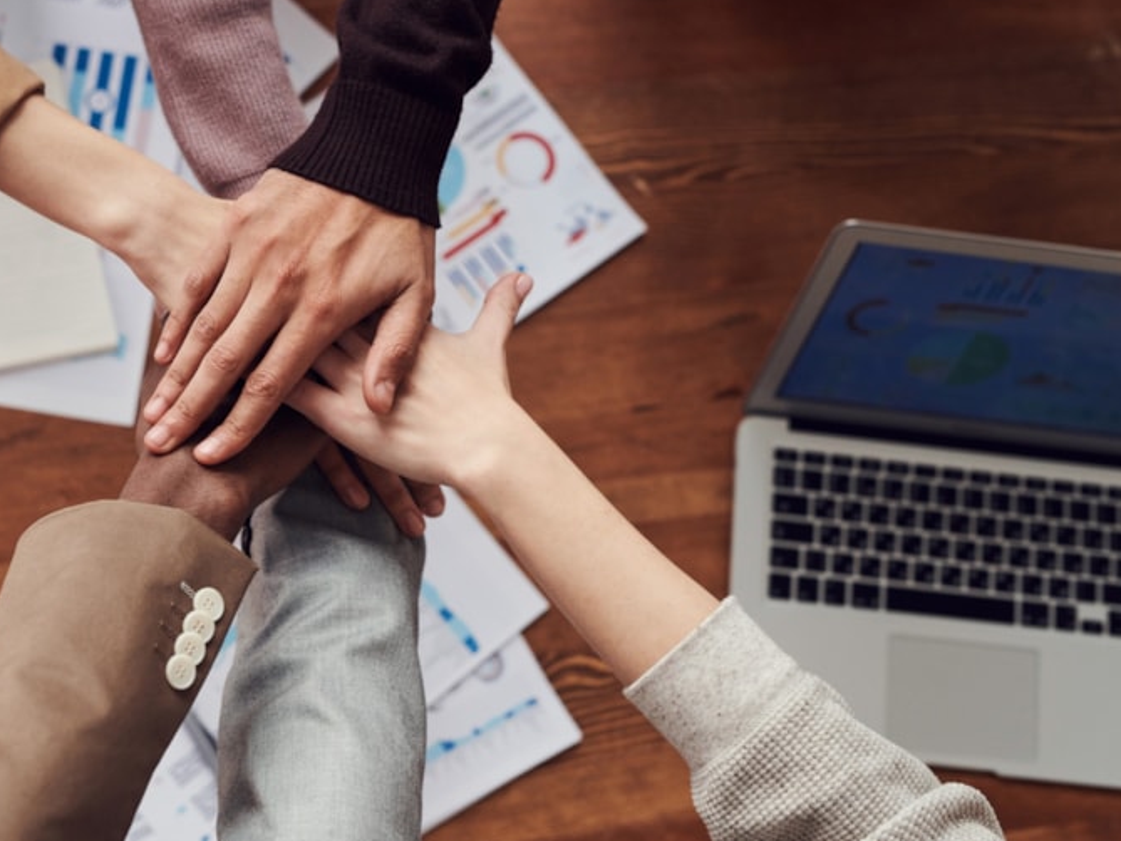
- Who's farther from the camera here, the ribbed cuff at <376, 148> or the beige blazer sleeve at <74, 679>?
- The ribbed cuff.
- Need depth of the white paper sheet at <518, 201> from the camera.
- 5 ft.
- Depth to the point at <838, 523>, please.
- 5 ft.
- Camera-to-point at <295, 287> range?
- 4 ft.
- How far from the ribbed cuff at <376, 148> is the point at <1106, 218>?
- 2 ft.
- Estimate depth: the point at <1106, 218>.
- 5 ft.
